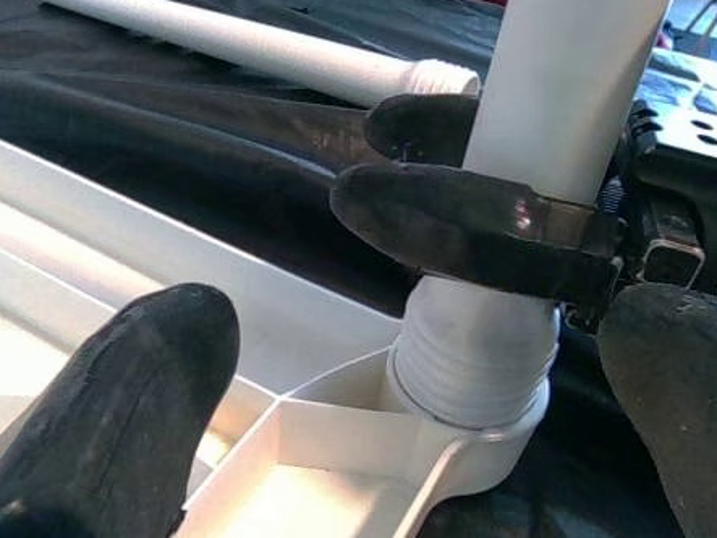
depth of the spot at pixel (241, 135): 14.9 inches.
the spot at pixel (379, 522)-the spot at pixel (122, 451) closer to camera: The spot at pixel (122, 451).
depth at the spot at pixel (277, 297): 9.8 inches.
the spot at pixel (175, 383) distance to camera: 3.1 inches.
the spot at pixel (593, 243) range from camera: 6.4 inches.
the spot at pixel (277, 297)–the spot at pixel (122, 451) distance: 7.2 inches.
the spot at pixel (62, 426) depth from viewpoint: 2.5 inches.
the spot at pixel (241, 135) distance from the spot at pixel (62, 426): 13.0 inches.
